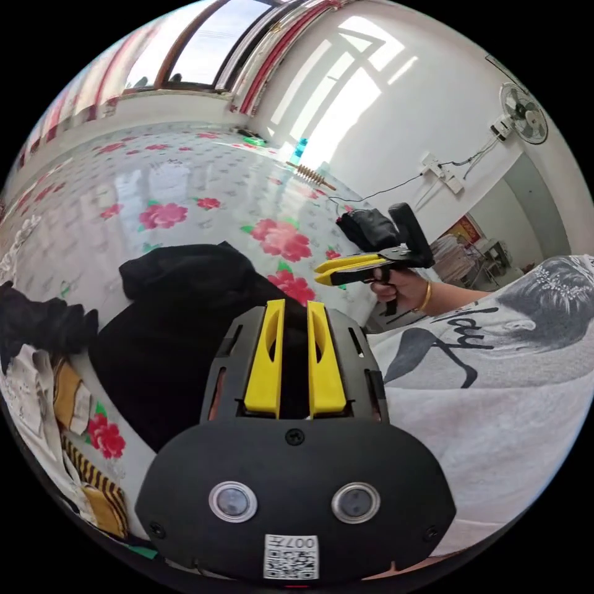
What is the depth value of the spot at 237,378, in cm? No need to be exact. The depth is 7 centimeters.
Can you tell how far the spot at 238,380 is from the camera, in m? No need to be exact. Somewhere near 0.07 meters.
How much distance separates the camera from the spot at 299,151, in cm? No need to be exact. Looks like 102 centimeters.
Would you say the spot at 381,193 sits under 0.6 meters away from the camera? No
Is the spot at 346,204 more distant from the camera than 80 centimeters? Yes
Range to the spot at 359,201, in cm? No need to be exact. 114 centimeters, roughly.
